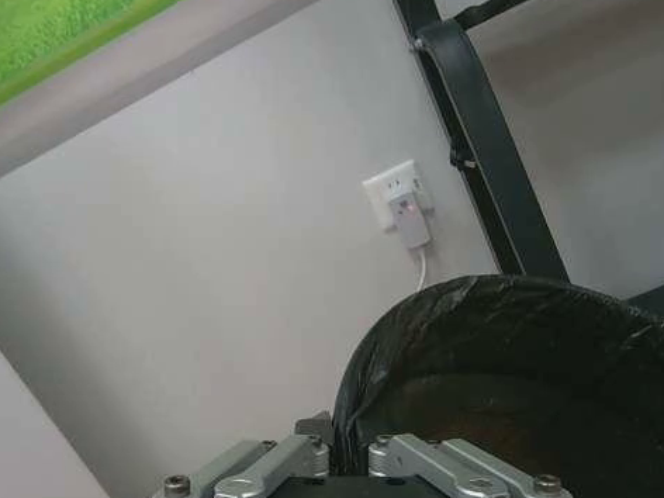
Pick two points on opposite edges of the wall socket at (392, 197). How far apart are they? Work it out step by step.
Physical size ≈ 8.3 cm
Edges: (373, 207), (423, 184)
Apparent size = √((423 - 373)² + (207 - 184)²) = 55 px
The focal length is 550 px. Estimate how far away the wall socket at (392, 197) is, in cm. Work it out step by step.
Depth = focal length · physical size / apparent size = 550 · 8.3 / 55 = 83.0 cm
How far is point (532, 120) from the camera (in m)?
0.82
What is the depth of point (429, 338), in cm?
29.1
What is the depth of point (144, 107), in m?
0.81
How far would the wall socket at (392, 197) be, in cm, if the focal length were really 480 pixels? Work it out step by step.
Depth = focal length · physical size / apparent size = 480 · 8.3 / 55 = 72.4 cm
